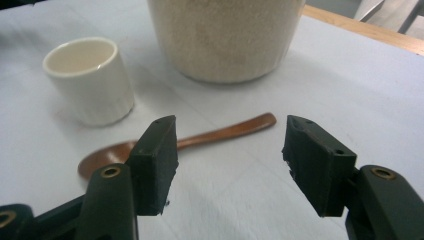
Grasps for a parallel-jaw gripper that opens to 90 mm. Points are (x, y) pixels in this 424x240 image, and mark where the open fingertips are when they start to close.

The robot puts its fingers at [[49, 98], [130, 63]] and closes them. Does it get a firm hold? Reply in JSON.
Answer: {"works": true}

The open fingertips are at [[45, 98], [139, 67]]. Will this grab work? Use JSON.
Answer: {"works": true}

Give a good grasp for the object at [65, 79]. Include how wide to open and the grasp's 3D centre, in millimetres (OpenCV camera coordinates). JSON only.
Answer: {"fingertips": [[48, 99], [135, 66]], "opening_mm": 85, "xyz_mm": [-115, -38, 215]}

